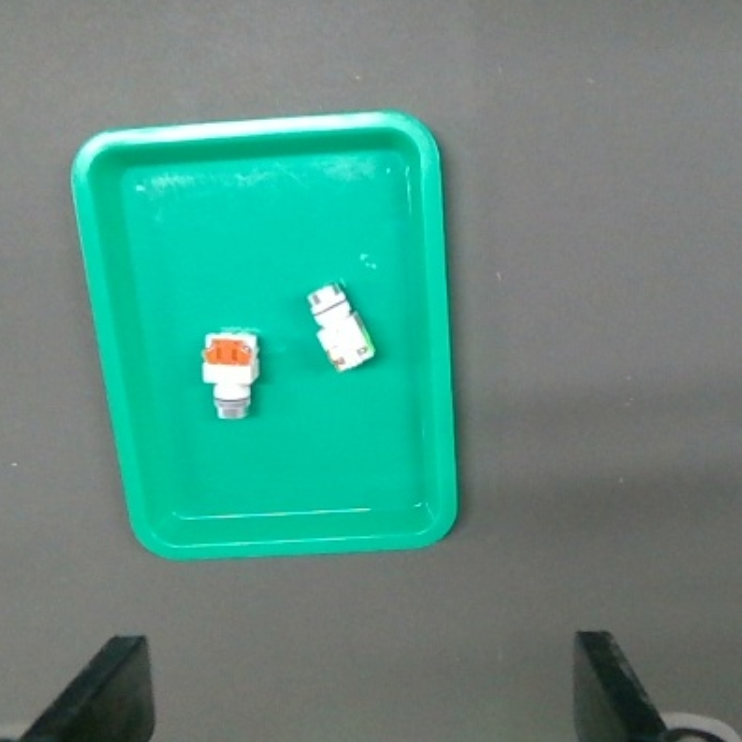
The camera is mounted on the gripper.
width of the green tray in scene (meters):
0.263
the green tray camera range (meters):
0.547
